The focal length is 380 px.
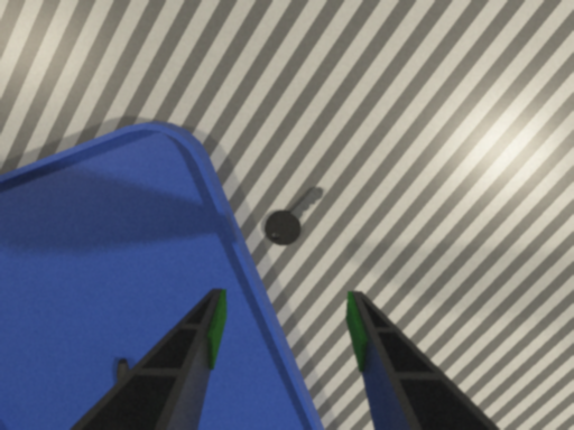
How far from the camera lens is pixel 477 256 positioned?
0.657ft

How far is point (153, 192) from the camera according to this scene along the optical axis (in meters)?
0.19

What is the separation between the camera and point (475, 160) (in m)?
0.18

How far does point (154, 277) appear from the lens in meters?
0.20

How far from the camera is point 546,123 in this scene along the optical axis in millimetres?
179

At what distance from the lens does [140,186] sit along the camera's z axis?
189 mm

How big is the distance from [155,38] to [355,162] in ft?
0.36

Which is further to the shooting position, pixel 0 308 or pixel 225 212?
pixel 0 308

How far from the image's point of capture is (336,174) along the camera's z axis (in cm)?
18.8

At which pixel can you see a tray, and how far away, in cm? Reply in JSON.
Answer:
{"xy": [129, 280], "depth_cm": 20.5}

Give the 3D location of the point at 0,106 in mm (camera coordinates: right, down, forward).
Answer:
(-137, -52, 181)

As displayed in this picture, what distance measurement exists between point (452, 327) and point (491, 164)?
93mm

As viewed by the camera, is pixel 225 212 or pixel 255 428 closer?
pixel 225 212

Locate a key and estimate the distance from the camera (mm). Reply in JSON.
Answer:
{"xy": [289, 220], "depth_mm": 192}

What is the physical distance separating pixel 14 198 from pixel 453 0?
0.751 ft

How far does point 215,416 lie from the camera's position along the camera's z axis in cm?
23.2

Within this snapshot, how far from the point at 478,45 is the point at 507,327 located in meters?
0.15

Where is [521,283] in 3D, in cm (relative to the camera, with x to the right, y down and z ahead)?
(12.7, 3.7, 20.5)

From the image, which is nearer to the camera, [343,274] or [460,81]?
[460,81]
